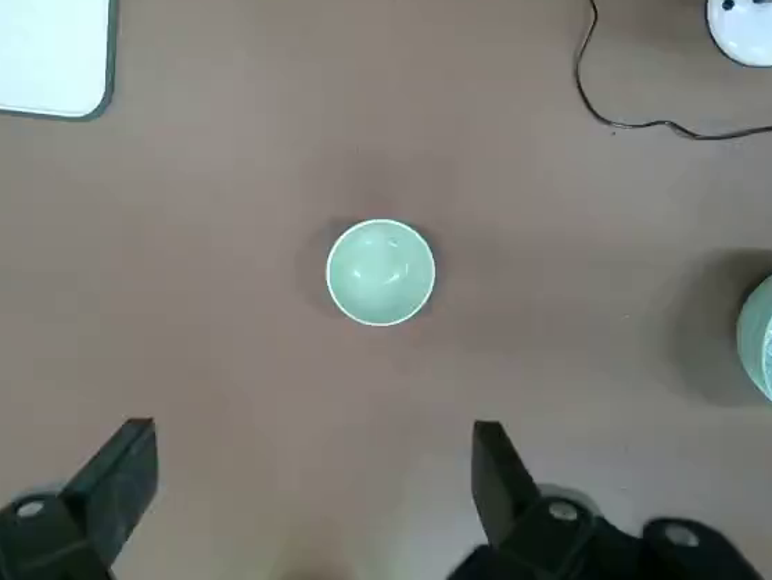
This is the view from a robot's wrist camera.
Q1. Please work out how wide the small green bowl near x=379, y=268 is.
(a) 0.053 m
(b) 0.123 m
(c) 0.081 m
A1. b

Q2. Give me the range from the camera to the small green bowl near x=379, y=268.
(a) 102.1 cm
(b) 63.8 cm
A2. b

